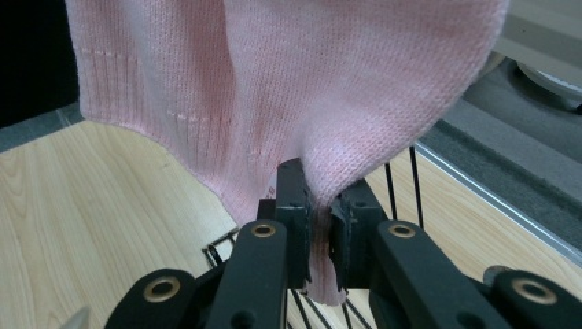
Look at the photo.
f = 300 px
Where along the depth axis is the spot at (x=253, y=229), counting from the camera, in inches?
3
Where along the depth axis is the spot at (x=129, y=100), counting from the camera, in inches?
7
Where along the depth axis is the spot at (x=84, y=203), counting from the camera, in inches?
15
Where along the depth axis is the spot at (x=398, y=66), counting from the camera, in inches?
3
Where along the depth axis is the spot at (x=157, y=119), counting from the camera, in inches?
7
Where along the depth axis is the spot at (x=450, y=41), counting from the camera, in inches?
3
